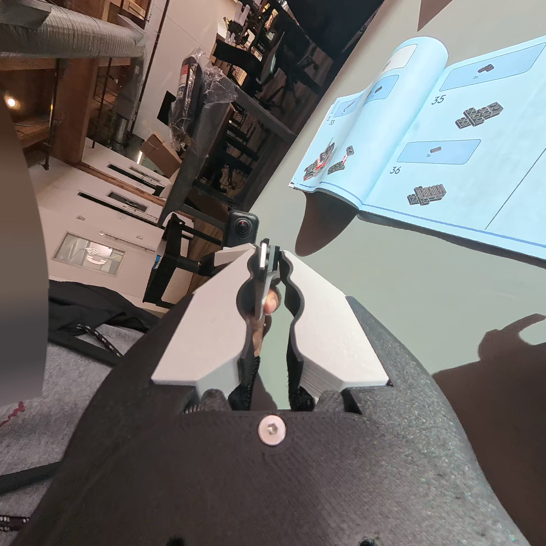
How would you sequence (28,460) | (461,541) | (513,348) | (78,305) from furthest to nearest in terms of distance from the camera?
(78,305)
(28,460)
(513,348)
(461,541)

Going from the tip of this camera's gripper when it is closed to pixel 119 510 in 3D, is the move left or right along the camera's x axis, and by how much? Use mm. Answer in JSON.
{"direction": "left", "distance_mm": 25}

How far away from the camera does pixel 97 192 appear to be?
478.5 centimetres

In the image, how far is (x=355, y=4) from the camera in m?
0.87

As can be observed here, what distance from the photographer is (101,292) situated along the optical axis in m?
0.32

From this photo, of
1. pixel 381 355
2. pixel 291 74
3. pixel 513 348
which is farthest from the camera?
pixel 291 74

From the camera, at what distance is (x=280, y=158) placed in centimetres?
184.3

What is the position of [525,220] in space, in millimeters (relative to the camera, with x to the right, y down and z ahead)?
(130, -27, 118)

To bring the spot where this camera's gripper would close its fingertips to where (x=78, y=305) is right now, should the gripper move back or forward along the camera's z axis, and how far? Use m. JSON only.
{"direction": "forward", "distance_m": 0.121}

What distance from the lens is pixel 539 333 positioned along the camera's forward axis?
0.10m

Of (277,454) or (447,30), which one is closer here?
(277,454)

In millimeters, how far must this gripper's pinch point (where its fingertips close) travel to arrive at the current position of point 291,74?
1175

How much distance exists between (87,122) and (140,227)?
2.13 meters

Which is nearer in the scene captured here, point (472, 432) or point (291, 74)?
point (472, 432)

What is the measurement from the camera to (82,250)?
152.57 inches

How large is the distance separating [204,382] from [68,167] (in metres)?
6.70

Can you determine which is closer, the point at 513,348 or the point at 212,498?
the point at 212,498

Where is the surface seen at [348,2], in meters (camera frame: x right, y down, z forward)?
(0.286, -1.024, 0.869)

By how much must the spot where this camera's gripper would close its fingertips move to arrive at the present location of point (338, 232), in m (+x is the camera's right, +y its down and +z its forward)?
(0.068, -0.026, 0.081)

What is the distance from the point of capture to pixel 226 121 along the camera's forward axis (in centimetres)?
198.4

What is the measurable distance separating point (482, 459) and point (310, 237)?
0.22m

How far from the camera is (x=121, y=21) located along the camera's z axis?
4519 millimetres

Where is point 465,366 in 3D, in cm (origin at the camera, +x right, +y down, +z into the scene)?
(10.1, 4.9, 12.0)

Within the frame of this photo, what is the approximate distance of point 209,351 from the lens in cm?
7.2

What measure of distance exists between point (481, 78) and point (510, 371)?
0.637 ft

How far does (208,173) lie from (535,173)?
278.9 cm

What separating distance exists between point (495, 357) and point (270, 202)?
0.35m
